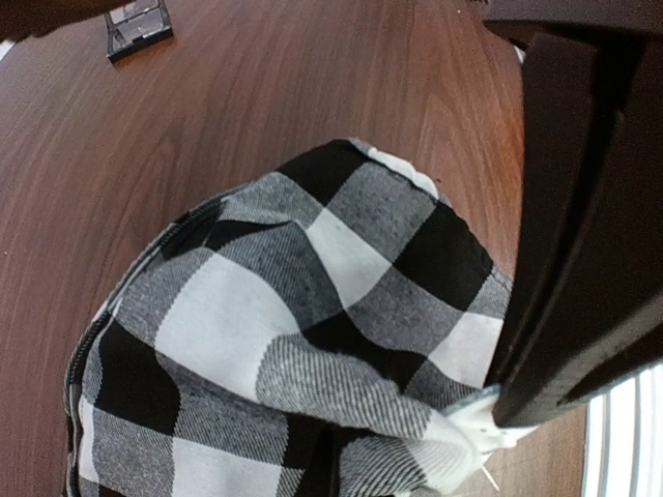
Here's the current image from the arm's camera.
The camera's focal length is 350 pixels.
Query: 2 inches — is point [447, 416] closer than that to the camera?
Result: No.
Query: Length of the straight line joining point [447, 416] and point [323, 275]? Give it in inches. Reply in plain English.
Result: About 2.9 inches apart.
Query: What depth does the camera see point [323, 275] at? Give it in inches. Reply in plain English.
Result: It's about 5.2 inches away.
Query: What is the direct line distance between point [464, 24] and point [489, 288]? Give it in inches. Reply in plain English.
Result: roughly 11.7 inches
